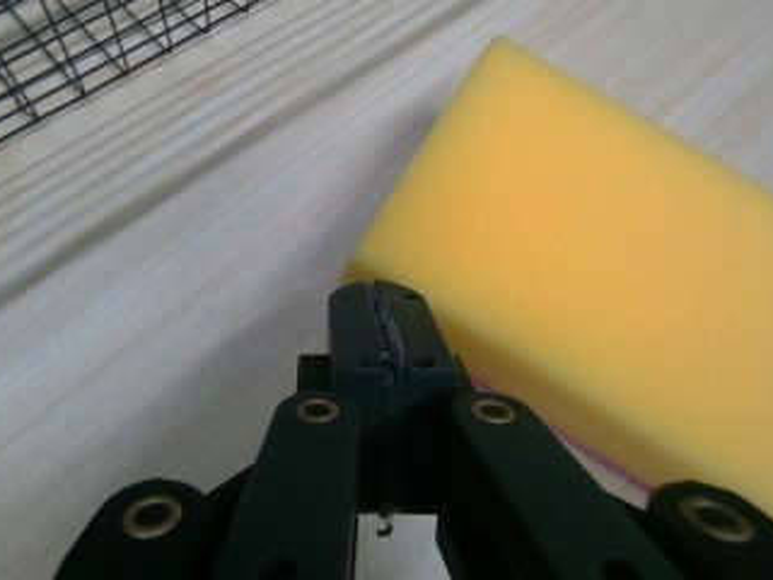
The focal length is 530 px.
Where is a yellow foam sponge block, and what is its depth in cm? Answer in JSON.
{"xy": [655, 339], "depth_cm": 11.1}
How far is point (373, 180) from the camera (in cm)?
14.6
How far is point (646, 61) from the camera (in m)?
0.17
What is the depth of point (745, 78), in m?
0.17
